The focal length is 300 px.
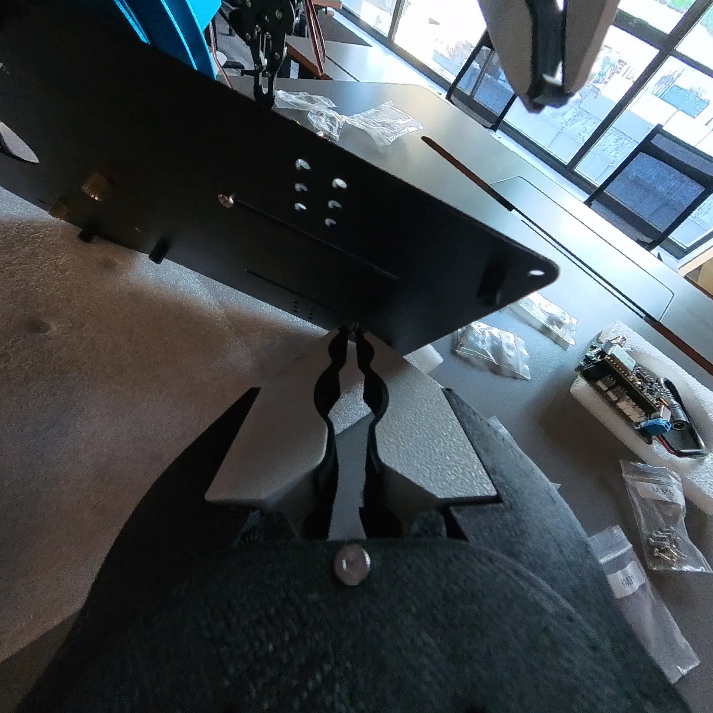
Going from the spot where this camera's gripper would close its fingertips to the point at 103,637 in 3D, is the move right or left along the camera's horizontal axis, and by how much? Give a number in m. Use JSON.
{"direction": "left", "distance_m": 0.037}

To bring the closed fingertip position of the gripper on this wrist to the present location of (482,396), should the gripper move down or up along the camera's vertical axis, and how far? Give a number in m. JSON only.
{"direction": "down", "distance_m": 0.041}

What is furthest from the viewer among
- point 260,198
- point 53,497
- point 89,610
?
point 53,497

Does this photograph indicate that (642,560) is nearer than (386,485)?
No

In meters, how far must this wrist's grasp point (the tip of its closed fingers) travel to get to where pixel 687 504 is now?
0.26

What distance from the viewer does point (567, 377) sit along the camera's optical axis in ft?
0.79

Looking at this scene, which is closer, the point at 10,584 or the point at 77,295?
the point at 10,584

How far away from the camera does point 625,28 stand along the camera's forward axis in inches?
84.72

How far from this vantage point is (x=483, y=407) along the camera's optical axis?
20.2 centimetres

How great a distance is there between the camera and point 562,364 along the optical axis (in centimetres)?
24.9

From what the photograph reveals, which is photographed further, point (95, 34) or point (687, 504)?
point (687, 504)

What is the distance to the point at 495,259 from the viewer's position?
0.263 ft

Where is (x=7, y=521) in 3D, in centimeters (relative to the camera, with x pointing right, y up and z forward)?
(-12.9, -6.1, 11.0)

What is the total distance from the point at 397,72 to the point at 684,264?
2415mm

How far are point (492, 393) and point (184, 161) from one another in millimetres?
209

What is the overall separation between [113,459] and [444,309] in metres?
0.15

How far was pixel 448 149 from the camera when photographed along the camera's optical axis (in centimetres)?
42.1

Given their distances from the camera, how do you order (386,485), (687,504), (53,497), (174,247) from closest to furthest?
(386,485) → (53,497) → (174,247) → (687,504)

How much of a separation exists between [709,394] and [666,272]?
23.5 centimetres

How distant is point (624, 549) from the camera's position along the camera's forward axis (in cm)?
17.4

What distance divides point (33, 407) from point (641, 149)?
246.2 centimetres

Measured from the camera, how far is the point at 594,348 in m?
0.24

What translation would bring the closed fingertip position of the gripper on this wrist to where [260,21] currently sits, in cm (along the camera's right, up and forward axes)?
(-8.5, 29.1, 11.8)

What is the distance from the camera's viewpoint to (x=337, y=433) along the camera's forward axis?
163 mm

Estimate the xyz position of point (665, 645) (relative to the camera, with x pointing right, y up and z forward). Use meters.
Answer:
(0.158, -0.147, 0.153)

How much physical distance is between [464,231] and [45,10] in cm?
10.3

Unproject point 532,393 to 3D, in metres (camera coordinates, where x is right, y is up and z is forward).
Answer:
(0.131, -0.027, 0.222)
